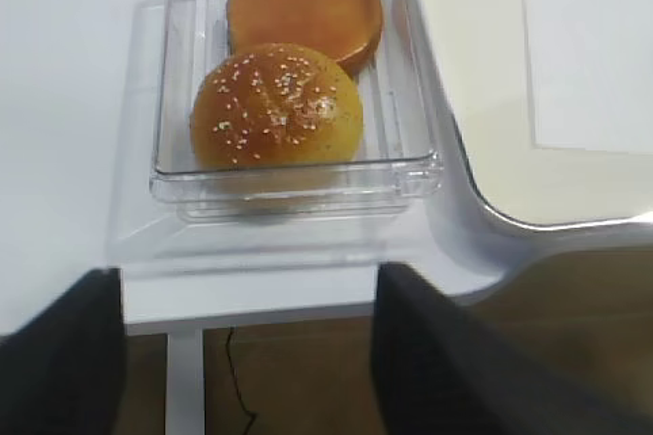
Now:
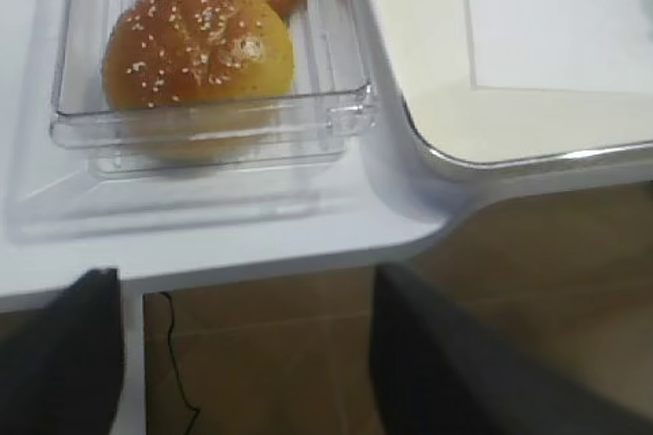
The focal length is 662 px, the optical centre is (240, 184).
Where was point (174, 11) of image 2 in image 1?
[256, 76]
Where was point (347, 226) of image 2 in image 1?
hidden
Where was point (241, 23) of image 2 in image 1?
[317, 88]
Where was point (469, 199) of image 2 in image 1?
[526, 254]
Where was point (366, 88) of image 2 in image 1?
[432, 156]
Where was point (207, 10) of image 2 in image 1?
[286, 75]
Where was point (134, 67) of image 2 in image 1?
[220, 126]
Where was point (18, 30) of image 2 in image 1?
[113, 82]
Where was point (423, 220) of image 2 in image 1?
[482, 272]
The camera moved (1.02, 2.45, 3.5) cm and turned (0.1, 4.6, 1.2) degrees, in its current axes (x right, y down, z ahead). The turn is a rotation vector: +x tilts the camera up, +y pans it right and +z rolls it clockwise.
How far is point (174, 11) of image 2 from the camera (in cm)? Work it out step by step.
Same point in image 1: (256, 76)
Lens distortion: small
Without the rotation = (256, 76) rotated by (-0.1, -4.6, -1.2) degrees = (201, 77)
Parallax in y = 77 - 11 = 66 px
Pixels from centre = 77 - 184 = -107 px
Depth = (focal length * move down - pixels from centre * move ahead) / parallax = (662 * 2.45 - (-107) * 3.5) / 66 = (1621.9 - (-374.5)) / 66 = 1996.4 / 66 = 30.2 cm
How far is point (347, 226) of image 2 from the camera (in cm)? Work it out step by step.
Same point in image 1: hidden, so can't triangulate
Depth ~ 29.4 cm
